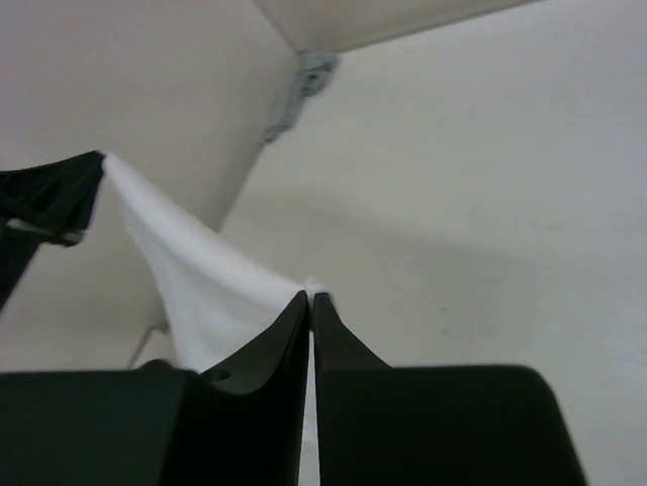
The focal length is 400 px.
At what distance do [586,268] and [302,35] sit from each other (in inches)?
31.61

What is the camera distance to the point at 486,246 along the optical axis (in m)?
0.46

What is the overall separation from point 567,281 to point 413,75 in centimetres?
44.3

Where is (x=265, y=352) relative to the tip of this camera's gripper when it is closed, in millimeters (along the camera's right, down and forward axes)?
(-8, 4, -61)

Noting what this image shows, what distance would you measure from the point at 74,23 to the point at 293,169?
0.43 m

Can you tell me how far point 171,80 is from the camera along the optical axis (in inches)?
30.45

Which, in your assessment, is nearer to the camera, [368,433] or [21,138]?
[368,433]

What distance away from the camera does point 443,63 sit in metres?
0.64

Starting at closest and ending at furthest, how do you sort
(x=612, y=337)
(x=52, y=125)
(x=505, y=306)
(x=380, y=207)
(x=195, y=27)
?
(x=612, y=337)
(x=505, y=306)
(x=380, y=207)
(x=52, y=125)
(x=195, y=27)

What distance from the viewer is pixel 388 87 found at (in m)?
0.70

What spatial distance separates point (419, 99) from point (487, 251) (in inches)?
12.07

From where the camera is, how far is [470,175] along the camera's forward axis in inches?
20.32

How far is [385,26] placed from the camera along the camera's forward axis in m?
0.79

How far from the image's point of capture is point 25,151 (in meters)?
0.63

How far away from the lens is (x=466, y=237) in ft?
1.57

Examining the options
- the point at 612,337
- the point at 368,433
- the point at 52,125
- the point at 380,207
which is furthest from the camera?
the point at 52,125

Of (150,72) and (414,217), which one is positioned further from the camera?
(150,72)

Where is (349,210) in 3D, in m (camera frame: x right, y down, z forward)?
(0.038, -0.057, 0.625)

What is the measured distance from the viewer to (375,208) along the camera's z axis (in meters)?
0.59

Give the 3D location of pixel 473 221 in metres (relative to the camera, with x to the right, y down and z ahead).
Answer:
(0.181, -0.031, 0.484)

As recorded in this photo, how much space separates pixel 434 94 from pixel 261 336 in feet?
2.02

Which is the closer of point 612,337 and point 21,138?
point 612,337

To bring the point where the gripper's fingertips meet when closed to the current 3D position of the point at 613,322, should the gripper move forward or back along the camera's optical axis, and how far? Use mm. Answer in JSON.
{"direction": "forward", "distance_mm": 206}

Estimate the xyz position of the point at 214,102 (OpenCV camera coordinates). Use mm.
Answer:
(-237, -308, 850)

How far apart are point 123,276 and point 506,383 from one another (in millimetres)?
847

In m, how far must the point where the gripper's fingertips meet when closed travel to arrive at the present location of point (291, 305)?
0.02

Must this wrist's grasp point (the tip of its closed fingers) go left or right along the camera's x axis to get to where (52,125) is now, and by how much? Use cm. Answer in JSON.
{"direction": "left", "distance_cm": 44.4}
